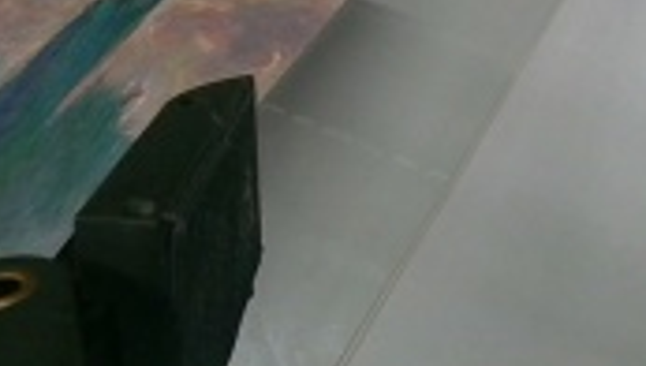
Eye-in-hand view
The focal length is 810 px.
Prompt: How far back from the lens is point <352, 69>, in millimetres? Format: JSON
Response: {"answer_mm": 222}

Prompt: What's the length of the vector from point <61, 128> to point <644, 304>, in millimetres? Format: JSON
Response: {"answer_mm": 134}

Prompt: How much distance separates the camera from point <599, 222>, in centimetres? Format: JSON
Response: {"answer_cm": 19.1}

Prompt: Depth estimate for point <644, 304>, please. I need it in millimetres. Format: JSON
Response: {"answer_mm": 181}

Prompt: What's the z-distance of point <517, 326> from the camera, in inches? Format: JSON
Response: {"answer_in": 7.3}

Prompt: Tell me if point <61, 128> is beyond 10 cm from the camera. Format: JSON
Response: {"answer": true}

